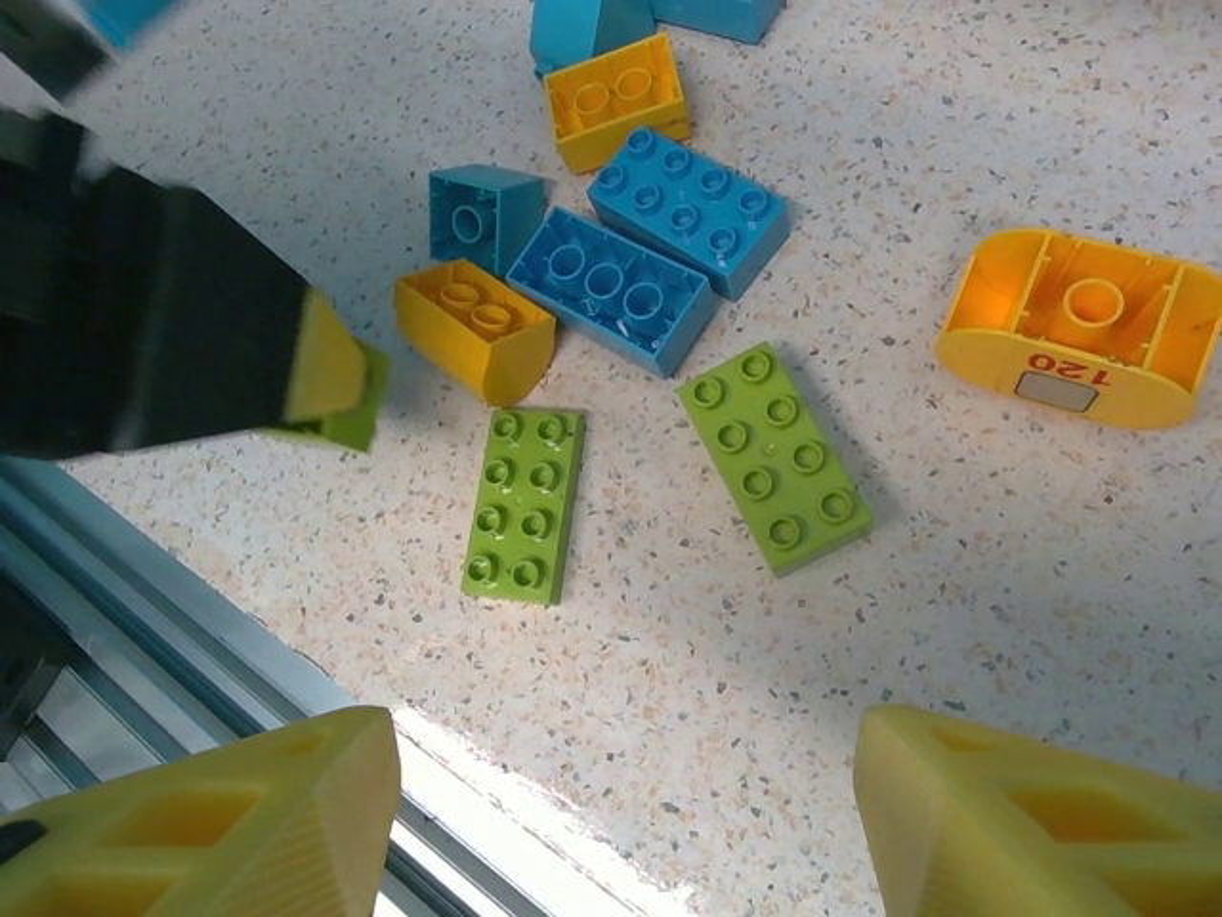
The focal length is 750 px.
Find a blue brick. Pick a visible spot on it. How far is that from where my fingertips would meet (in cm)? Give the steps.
Where the fingertips would meet: pixel (624, 743), depth ≈ 9.3 cm
Blue brick: pixel (621, 295), depth ≈ 24.5 cm
Forward = object depth − fingertip depth = 24.5 − 9.3 = 15.2 cm
Right of the fingertips ≈ 0.1 cm
Down from the fingertips ≈ -9.1 cm
Total distance = √(forward² + right² + down²) = √(15.2² + 0.1² + (-9.1)²) = 17.7 cm
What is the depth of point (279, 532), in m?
0.281
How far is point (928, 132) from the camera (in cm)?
25.2
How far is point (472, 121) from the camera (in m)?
0.309
